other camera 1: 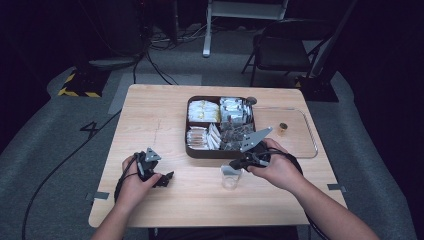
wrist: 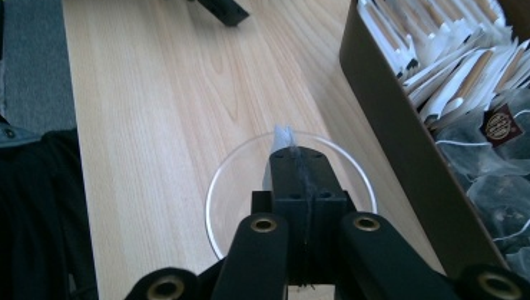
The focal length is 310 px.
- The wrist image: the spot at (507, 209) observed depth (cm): 15.4
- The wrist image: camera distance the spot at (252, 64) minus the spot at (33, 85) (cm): -76.8
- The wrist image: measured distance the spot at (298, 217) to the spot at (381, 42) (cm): 16.5
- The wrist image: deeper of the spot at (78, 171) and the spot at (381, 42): spot at (78, 171)
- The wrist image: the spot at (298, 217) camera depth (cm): 8.3
